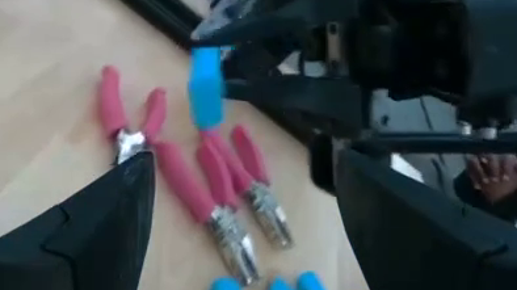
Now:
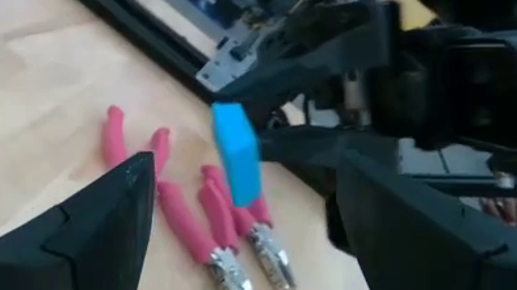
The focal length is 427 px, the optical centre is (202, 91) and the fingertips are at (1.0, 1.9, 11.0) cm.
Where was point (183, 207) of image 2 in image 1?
[182, 168]
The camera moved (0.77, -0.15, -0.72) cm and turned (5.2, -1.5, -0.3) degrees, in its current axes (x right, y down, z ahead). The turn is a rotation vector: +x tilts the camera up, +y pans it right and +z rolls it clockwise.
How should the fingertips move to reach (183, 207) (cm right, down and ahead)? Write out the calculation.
In image 1: (182, 168)
Lens distortion: small
With the camera's turn undone = (182, 168) rotated by (-5.2, 1.5, 0.3) degrees = (192, 209)
Parallax in x = 192 - 183 = 9 px, too small to triangulate
Estimated depth ≈ 35.5 cm
Right of the camera = (x - centre x) · depth / focal length = (183 - 202) · 35.5 / 427 = -1.6 cm
Down from the camera = (y - centre y) · depth / focal length = (207 - 91) · 35.5 / 427 = 9.6 cm
From the fingertips = (right, down, depth) - fingertips = (-1.6, 9.6, 35.5) - (1.0, 1.9, 11.0) = (-2.6, 7.7, 24.5) cm
Between the fingers? no
